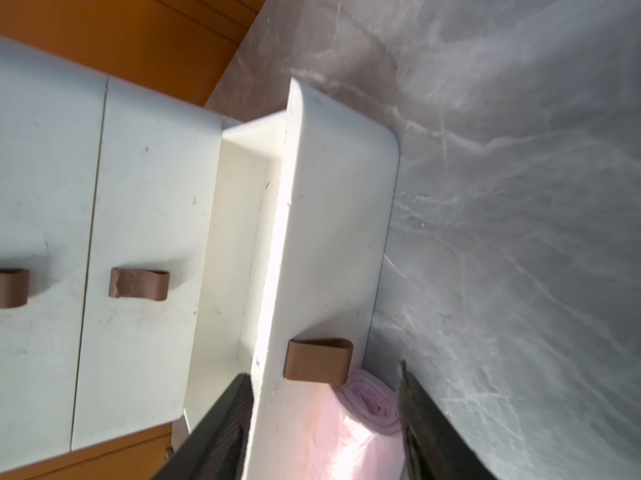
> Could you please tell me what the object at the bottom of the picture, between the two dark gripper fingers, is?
A pink plastic roll
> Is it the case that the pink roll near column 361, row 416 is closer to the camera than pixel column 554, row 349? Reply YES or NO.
NO
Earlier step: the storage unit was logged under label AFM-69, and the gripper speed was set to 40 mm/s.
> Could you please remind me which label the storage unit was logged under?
AFM-69
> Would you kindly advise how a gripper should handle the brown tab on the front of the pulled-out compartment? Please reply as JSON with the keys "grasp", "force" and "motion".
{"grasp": "pinch the tab between both fingers", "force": "gentle but firm", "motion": "move slowly in a straight line along the drawer's sliding direction"}
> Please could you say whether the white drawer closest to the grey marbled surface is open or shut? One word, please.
Open
